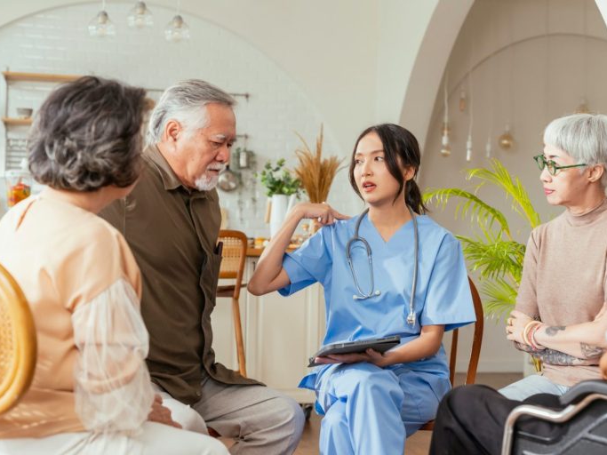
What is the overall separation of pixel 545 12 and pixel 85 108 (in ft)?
18.5

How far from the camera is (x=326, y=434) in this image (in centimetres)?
206

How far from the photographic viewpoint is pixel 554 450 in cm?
155

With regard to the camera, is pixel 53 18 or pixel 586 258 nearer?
pixel 586 258

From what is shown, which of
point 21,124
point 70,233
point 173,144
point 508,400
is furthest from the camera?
point 21,124

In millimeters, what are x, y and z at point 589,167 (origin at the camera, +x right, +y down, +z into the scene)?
(715, -150, 2037)

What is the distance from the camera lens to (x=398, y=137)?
2.34 m

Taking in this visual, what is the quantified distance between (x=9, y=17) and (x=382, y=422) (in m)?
5.10

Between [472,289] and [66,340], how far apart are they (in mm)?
1533

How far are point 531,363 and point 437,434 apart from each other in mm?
3543

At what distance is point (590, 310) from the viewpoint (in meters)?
2.00

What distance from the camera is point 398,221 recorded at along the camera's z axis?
237cm

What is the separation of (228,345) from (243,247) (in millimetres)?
529

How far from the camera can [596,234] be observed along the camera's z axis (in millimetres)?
2018

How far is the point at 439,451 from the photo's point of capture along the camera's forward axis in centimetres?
185

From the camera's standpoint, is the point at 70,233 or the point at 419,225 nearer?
the point at 70,233

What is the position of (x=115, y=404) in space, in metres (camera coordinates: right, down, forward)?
(-0.31, 0.29, 1.33)

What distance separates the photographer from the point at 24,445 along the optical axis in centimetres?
134

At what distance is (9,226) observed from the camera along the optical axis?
1419 millimetres

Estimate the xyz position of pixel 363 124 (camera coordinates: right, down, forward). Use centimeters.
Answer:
(48, -81, 646)

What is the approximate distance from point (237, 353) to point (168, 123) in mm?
2118

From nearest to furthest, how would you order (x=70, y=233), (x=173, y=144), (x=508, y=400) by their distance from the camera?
(x=70, y=233) < (x=508, y=400) < (x=173, y=144)

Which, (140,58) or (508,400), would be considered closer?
(508,400)
